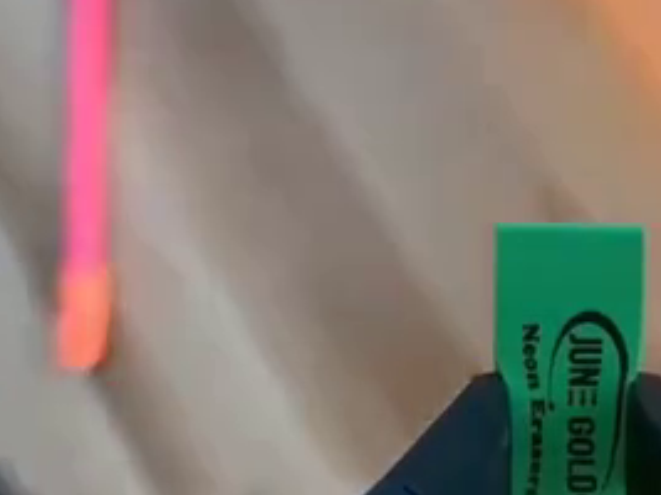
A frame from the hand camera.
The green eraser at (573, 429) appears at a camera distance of 3.8 inches.
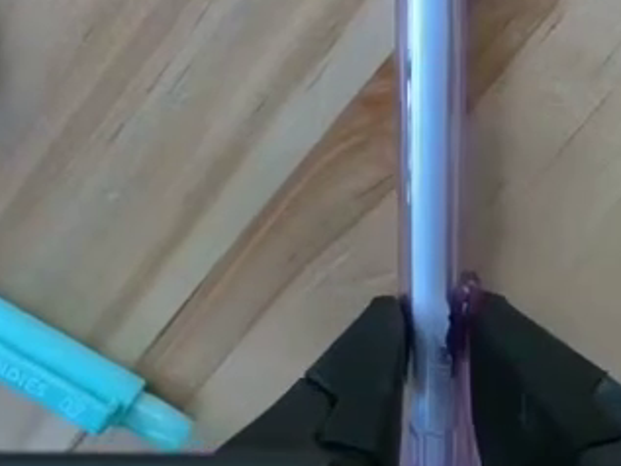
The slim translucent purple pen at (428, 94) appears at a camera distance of 3.5 inches.
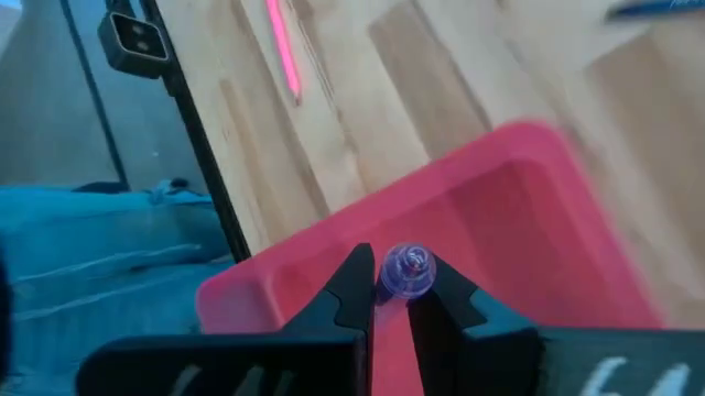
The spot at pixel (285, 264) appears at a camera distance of 11.7 inches.
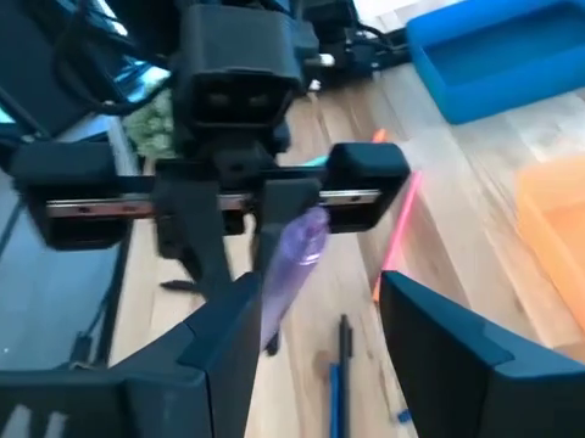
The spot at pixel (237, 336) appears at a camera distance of 2.9 inches.
